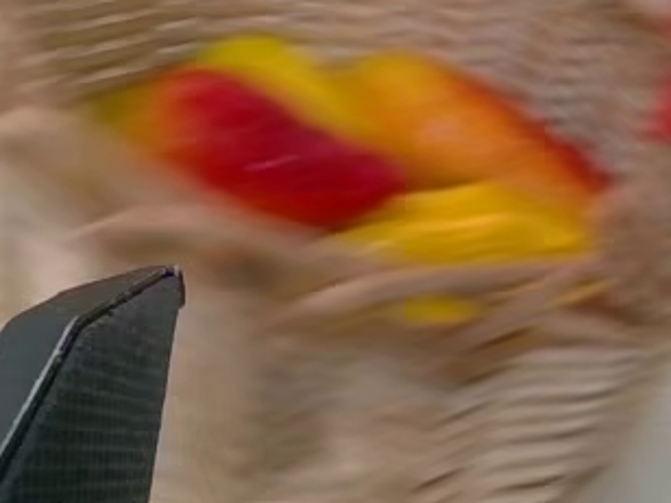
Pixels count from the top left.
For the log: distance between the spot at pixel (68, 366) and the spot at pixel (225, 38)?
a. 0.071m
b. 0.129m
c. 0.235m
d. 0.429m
c. 0.235m

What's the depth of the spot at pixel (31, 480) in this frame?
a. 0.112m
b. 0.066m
b. 0.066m

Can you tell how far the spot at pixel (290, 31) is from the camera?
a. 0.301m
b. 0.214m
a. 0.301m

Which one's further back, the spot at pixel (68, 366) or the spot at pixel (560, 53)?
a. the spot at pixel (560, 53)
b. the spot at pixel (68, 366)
a. the spot at pixel (560, 53)

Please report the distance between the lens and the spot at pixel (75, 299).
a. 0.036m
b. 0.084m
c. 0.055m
b. 0.084m

